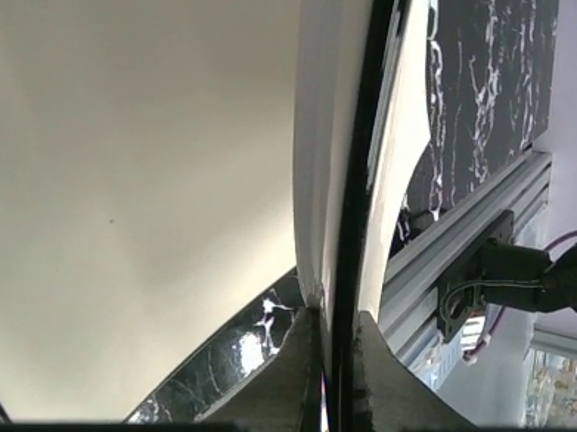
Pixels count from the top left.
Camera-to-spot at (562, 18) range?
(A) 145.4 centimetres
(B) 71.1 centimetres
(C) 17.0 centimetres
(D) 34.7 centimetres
(B)

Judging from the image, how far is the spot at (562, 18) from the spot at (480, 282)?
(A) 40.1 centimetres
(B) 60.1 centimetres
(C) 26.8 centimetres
(A)

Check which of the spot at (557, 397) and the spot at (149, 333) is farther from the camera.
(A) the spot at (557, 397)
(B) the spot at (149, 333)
(A)

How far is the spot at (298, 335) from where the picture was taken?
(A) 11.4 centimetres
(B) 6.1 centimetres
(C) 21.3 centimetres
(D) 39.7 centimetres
(A)

